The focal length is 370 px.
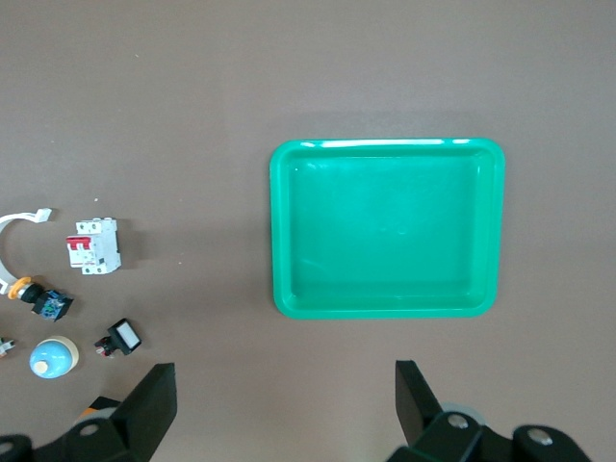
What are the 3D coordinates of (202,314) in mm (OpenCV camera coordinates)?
(-171, 130, 591)

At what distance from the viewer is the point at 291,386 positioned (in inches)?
23.99

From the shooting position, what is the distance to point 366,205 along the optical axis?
1.837 feet

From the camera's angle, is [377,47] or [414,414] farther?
[377,47]

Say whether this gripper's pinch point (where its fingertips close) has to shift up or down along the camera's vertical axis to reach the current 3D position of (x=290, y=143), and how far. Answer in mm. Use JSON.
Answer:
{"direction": "up", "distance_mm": 184}

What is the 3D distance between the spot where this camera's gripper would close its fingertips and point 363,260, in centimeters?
42.0

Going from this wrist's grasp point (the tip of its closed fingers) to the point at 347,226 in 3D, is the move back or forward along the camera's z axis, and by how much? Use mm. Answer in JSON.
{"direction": "forward", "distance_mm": 402}

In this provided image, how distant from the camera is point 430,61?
0.53m

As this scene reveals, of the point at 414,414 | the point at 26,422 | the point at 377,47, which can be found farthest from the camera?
the point at 26,422

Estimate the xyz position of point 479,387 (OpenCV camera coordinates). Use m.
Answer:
(0.278, 0.254, 0.606)

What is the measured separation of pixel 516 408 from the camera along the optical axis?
2.006 feet

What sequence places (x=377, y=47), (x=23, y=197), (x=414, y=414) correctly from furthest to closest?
1. (x=23, y=197)
2. (x=377, y=47)
3. (x=414, y=414)

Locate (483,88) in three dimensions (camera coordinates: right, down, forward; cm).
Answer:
(24.8, -20.7, 53.0)

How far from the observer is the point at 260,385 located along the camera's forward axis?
2.001 feet

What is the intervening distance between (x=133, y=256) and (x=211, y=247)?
0.12 meters

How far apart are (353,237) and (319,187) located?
0.303 ft

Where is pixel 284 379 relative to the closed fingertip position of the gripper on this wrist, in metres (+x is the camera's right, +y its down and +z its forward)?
(-0.032, 0.181, 0.444)

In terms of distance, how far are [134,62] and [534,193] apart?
0.62 meters

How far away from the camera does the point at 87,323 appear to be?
0.60 m

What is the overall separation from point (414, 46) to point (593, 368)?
580mm

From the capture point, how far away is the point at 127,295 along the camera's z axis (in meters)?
0.59

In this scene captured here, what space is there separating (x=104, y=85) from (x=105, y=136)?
0.07m

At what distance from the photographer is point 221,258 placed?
57.6cm

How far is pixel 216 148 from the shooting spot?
0.55 metres

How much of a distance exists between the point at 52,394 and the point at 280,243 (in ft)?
1.54

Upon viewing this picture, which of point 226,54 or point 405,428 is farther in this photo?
point 226,54
